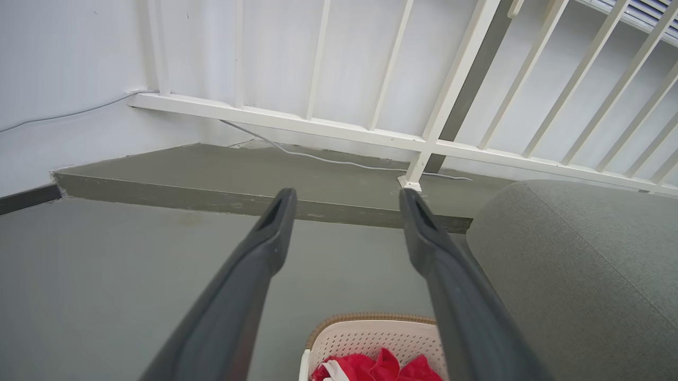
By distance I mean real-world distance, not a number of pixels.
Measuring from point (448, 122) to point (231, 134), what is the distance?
80.8 centimetres

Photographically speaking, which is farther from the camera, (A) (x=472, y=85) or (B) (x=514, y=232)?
(A) (x=472, y=85)

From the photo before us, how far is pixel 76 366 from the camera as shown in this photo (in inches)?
15.02

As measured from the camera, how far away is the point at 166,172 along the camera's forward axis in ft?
2.326

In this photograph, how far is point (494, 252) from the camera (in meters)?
0.589

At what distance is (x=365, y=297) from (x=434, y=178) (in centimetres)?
60.0

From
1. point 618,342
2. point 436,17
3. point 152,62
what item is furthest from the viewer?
point 436,17

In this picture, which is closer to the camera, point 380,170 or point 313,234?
point 313,234

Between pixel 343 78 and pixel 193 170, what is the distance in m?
0.584

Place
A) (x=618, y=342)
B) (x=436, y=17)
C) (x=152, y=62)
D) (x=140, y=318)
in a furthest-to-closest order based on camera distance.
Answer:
(x=436, y=17) → (x=152, y=62) → (x=140, y=318) → (x=618, y=342)

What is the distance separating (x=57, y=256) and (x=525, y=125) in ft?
4.822

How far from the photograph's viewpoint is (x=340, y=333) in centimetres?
42.8

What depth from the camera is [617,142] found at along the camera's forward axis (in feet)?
2.837

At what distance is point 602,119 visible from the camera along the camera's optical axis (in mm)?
804

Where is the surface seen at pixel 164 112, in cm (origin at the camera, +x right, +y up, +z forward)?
(-50.1, 20.2, 73.6)

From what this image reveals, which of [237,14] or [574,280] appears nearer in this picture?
[574,280]

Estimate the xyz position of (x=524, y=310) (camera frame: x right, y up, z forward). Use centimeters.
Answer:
(36.6, -25.2, 49.3)

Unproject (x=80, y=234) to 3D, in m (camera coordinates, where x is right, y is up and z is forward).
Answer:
(-0.597, -0.121, 0.574)

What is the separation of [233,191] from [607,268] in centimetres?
79.0

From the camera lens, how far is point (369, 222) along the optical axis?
80.5 cm

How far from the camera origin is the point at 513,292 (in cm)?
52.5

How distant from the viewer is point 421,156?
847 millimetres

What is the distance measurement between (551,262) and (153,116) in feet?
3.313
